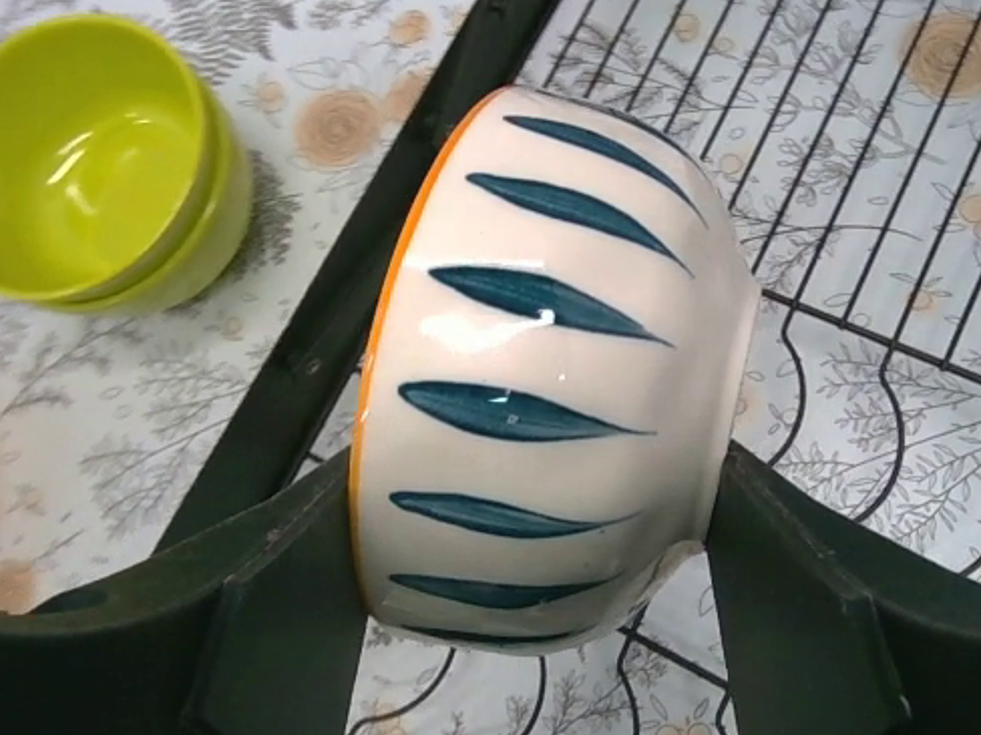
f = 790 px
How broad is the blue-white patterned bowl? Reply in plain English.
The estimated width of the blue-white patterned bowl is 5.8 centimeters.
Longest side of the blue-white patterned bowl — how long? Reply in plain English.
The real-world length of the blue-white patterned bowl comes to approximately 9.0 centimeters.
How far away from the viewer does the blue-white patterned bowl sit? Reply in plain English.
Looking through the camera, the blue-white patterned bowl is about 11.0 centimeters away.
